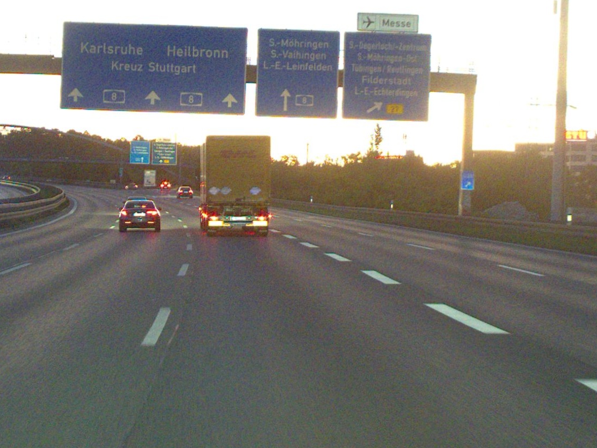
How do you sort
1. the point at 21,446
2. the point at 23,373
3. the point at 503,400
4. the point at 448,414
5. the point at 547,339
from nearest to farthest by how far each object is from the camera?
the point at 21,446 → the point at 448,414 → the point at 503,400 → the point at 23,373 → the point at 547,339

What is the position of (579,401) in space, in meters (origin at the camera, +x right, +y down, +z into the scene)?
(2.14, 1.34, 14.21)

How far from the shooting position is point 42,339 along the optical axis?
19.9m

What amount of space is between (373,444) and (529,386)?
4.01 metres

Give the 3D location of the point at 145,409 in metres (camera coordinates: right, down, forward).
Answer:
(-1.12, 1.35, 13.46)

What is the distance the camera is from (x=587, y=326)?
74.3 feet

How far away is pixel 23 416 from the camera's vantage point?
1292cm

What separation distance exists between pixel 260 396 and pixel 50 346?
534 cm

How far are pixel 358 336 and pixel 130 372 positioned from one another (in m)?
4.65

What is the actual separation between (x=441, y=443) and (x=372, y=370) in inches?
196

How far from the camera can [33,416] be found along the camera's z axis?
1289cm

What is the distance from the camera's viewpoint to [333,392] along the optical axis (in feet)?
48.1

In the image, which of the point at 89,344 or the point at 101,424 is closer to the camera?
the point at 101,424

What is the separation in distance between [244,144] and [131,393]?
2245 inches

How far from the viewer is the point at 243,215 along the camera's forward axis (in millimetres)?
71673

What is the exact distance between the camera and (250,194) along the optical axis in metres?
71.4

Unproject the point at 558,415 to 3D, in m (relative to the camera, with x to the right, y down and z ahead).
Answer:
(1.85, 1.36, 13.26)

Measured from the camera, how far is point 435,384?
1554cm

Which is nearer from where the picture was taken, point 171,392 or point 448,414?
point 448,414

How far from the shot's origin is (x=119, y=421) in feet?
41.5

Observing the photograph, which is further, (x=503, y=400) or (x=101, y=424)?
(x=503, y=400)

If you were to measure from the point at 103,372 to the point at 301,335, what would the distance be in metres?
4.83

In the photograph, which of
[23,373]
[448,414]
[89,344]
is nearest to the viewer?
[448,414]
